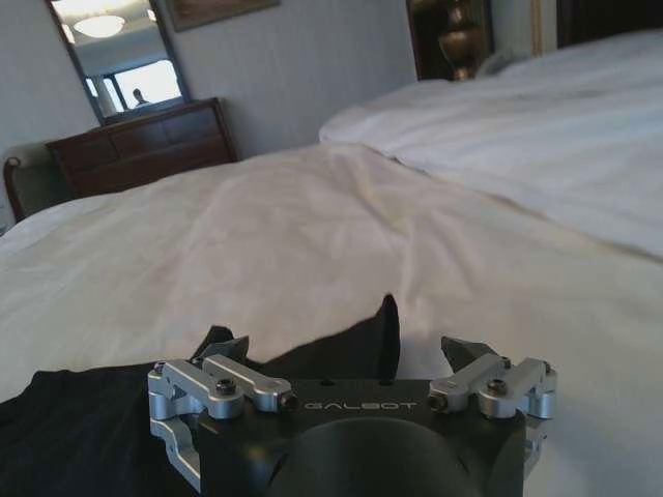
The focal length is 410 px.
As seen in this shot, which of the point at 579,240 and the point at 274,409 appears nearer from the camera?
the point at 274,409

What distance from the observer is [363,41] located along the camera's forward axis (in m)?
3.11

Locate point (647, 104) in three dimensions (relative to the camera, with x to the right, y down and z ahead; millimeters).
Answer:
(259, -119, 324)

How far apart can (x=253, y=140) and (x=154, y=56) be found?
2.948 feet

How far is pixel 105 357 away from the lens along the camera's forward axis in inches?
14.39

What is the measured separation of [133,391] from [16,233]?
1011 millimetres

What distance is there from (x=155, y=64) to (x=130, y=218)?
8.464 feet

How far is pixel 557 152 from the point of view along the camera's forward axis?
38.2cm

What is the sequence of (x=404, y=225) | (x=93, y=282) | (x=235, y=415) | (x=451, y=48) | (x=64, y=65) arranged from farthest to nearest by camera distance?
1. (x=64, y=65)
2. (x=451, y=48)
3. (x=93, y=282)
4. (x=404, y=225)
5. (x=235, y=415)

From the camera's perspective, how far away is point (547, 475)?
0.17 m

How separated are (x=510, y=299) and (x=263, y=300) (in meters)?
0.22

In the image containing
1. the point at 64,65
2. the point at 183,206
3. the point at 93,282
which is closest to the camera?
the point at 93,282

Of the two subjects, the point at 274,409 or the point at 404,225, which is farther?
the point at 404,225

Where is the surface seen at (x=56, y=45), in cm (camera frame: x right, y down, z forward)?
(-187.6, -143.7, 280.0)

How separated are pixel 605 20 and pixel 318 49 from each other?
2.09 m

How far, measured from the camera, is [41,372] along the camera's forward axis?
1.164 feet

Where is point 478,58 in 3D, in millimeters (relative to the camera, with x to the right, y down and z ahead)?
(762, -972, 2028)

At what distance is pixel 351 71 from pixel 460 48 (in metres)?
1.33

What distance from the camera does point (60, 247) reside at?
2.497 ft

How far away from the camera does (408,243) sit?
42.0cm

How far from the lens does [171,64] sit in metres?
2.93

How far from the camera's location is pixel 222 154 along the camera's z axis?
2803 mm

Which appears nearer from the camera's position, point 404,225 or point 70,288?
point 404,225
